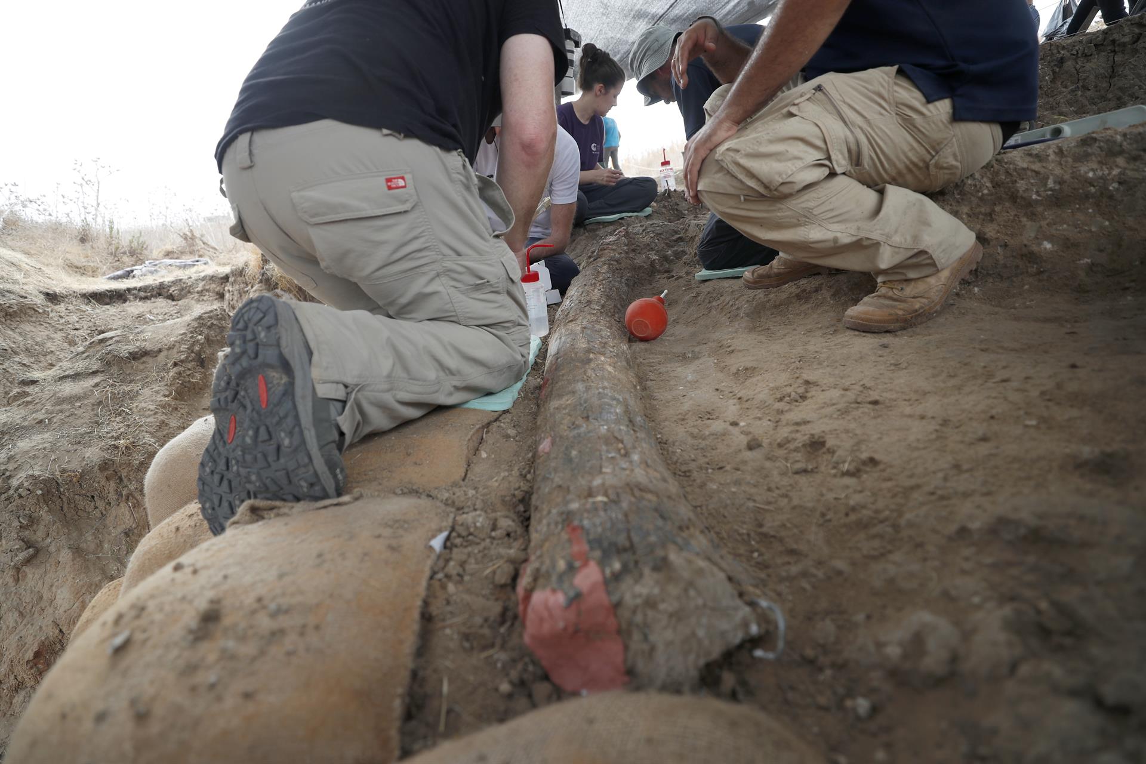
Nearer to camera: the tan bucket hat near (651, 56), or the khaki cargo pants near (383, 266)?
the khaki cargo pants
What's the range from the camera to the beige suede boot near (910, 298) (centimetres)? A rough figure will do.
roughly 112 centimetres
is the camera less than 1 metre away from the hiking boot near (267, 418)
yes
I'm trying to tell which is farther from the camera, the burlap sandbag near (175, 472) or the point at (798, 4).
the burlap sandbag near (175, 472)
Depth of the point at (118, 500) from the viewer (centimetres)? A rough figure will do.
roughly 161 centimetres
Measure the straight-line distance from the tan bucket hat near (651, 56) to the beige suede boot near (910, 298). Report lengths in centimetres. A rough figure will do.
roughly 114 centimetres
